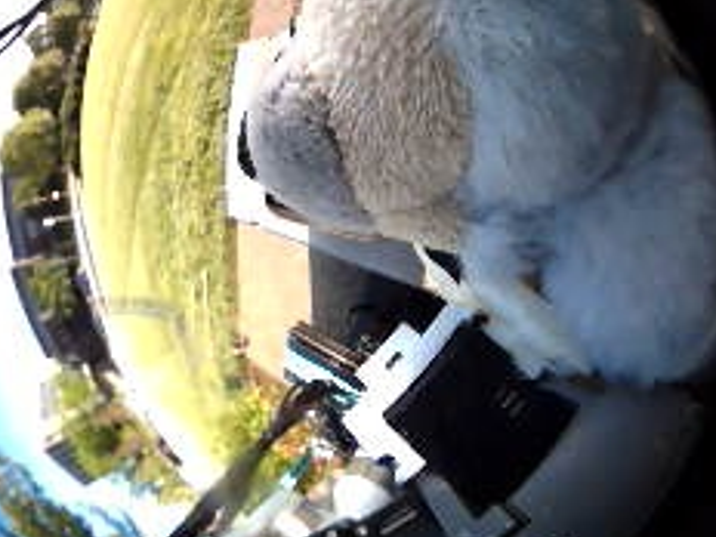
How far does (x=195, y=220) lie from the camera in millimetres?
1682

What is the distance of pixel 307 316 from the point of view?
1489 millimetres

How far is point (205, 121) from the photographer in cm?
128.8

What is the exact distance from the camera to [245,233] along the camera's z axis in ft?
4.905

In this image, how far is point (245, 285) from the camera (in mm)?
1676

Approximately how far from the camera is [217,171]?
4.560 ft

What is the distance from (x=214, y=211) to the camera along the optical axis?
1.531 m
